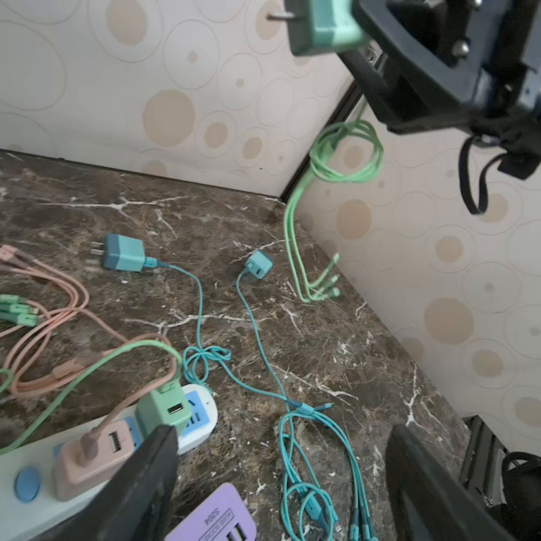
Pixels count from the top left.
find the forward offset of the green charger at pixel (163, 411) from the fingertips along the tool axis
10.6 cm.
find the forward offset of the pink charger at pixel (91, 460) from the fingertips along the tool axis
6.4 cm.
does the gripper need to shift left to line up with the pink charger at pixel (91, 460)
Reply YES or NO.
YES
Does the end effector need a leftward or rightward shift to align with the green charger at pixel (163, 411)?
Should be left.
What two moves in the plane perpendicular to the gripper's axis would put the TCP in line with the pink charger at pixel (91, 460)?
Shift 12.1 cm left and 10.4 cm down.
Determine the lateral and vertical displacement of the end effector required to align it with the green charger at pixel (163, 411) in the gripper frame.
Move 8.9 cm left and 11.1 cm down.
